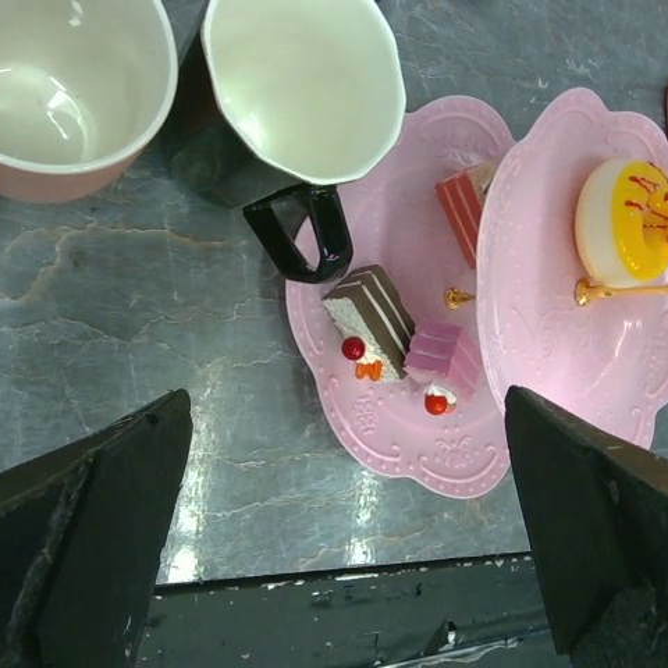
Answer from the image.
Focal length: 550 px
which way does the yellow glaze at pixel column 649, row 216 need to move to get to the pink mug? left or right?
[A] left
[B] right

A

If the robot picked up the pink mug, which way would it have to carry it in the image to reach the yellow glaze, down or up?
[A] up
[B] down

B

